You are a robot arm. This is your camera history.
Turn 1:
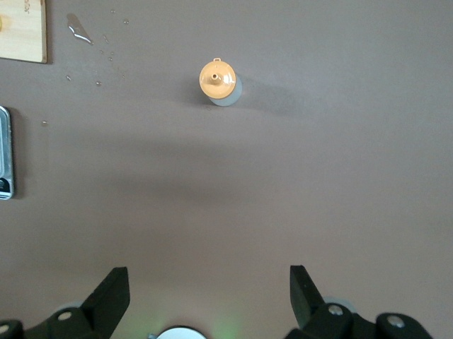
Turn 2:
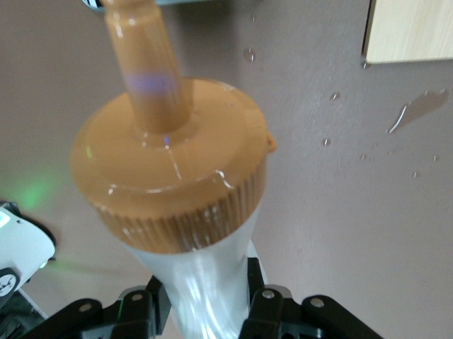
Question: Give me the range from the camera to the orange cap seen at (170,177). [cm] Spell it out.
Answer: six centimetres

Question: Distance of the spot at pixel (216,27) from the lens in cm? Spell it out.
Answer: thirty centimetres

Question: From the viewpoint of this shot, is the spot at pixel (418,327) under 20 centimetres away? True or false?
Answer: false

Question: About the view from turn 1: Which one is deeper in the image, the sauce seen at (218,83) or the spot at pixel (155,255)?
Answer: the spot at pixel (155,255)

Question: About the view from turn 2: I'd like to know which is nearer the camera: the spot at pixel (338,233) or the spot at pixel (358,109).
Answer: the spot at pixel (358,109)

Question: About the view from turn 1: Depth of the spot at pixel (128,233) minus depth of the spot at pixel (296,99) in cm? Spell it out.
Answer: eight centimetres

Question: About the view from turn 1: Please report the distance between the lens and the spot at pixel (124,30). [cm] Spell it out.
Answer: fifty-three centimetres

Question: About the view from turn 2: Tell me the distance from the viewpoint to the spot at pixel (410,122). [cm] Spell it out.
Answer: thirty-three centimetres

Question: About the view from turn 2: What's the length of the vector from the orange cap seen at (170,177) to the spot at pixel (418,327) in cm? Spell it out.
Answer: seventy-five centimetres

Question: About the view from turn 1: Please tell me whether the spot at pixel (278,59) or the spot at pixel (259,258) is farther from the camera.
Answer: the spot at pixel (259,258)

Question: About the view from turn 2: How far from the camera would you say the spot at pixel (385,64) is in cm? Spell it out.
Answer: thirty centimetres

